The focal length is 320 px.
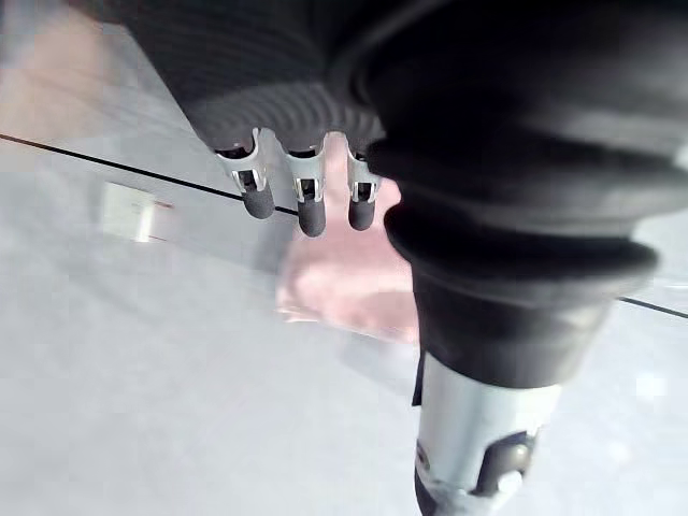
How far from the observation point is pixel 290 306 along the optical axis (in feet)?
1.726

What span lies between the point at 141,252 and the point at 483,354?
2.047 feet

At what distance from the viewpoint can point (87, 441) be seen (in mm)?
647

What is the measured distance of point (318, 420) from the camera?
0.557m

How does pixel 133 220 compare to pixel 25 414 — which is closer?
pixel 133 220

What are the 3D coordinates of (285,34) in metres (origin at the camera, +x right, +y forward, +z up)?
(-0.012, 0.060, 0.043)

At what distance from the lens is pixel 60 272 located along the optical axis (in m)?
0.590

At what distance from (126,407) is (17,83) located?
60.4 centimetres

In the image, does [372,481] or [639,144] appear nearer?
[639,144]

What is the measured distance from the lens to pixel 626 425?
0.480 meters

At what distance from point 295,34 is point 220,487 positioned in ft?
2.471

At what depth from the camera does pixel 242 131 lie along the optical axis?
0.101 meters

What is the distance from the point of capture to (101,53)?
0.516 metres

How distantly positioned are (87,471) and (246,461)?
0.361 meters

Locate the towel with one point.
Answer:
(344, 270)

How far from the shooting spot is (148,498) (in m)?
0.647

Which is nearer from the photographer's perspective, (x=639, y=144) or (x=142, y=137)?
(x=639, y=144)

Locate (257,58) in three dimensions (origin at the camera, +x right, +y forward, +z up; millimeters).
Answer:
(-19, 67, 43)
